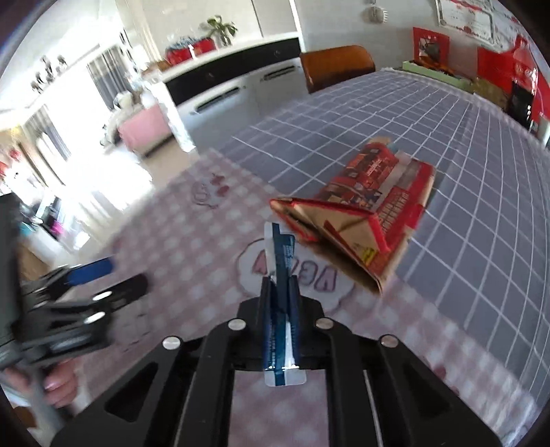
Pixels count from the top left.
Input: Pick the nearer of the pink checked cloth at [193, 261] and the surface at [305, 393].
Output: the surface at [305, 393]
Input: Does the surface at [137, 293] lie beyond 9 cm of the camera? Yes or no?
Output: yes
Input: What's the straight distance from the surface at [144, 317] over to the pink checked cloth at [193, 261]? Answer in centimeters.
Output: roughly 7.7 cm
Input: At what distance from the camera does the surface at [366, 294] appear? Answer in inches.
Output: roughly 5.5 in
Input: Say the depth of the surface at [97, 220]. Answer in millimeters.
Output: roughly 1757 mm
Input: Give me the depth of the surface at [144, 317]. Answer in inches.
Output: roughly 6.4 in
